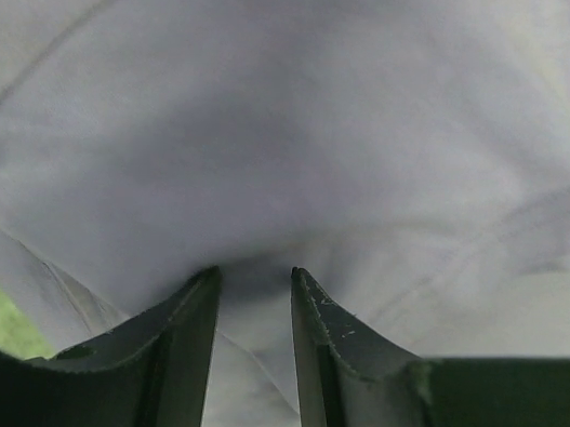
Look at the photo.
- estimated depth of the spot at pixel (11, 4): 4.5 inches.
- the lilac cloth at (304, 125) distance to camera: 5.5 inches.
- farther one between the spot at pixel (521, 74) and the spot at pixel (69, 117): The spot at pixel (521, 74).
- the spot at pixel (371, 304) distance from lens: 6.7 inches.
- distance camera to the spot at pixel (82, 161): 5.1 inches.
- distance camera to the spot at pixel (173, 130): 5.2 inches.
